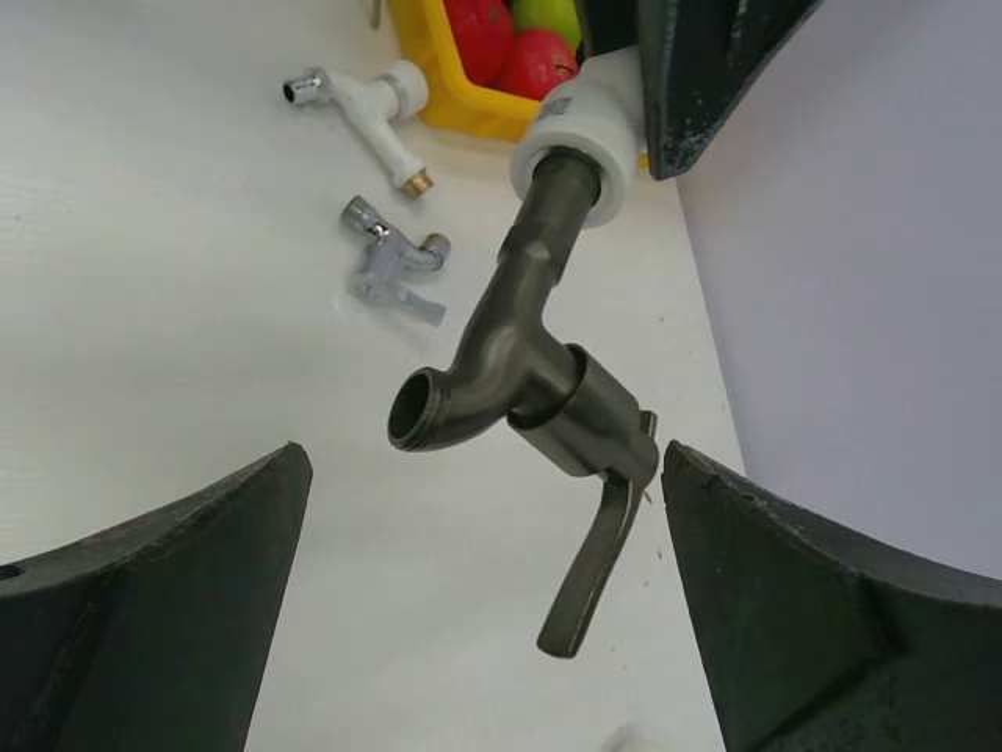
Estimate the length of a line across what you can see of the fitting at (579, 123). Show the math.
Actual size ≈ 3.4 cm
Endpoints: (540, 105), (641, 153)
Size in pixels = √((641 - 540)² + (153 - 105)²) = 112 px
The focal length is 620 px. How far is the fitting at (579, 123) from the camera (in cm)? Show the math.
Distance from the camera = focal length × actual size / size in pixels = 620 × 3.4 / 112 = 18.8 cm
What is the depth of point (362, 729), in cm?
33.7
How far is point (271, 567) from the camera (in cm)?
12.6
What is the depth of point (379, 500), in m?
0.382
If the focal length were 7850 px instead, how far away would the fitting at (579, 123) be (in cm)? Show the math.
Distance from the camera = focal length × actual size / size in pixels = 7850 × 3.4 / 112 = 238.3 cm
